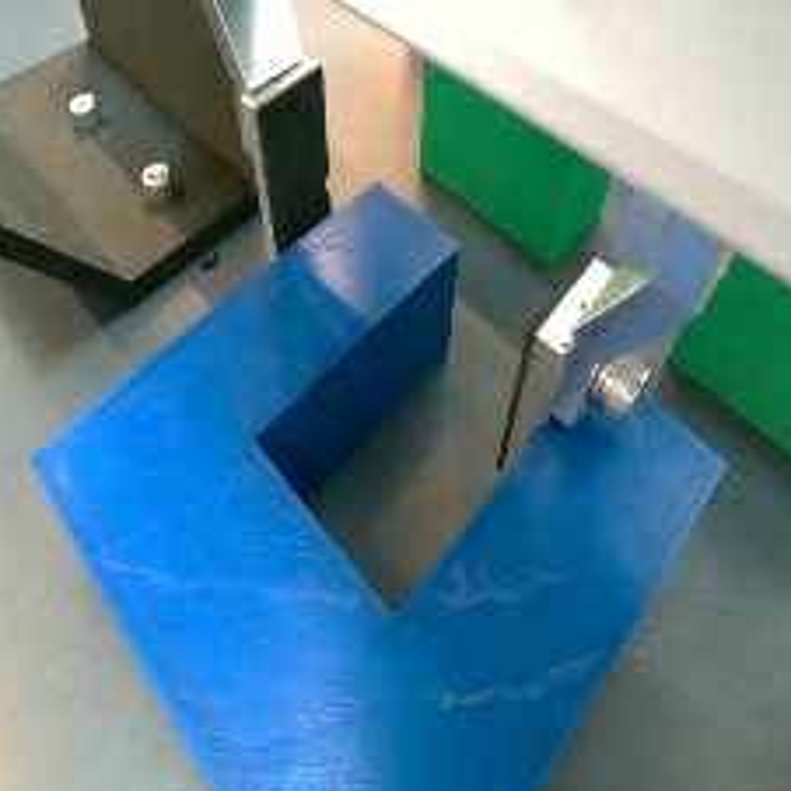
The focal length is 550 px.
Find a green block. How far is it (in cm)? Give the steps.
Location: (526, 183)
Endpoints: (424, 120), (590, 226)
Size in the image = √((590 - 424)² + (226 - 120)²) = 197 px
Actual size ≈ 6.2 cm
Depth = focal length · actual size / size in the image = 550 · 6.2 / 197 = 17.3 cm
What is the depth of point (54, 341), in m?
0.17
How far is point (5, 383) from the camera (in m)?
0.16
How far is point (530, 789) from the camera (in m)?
0.08
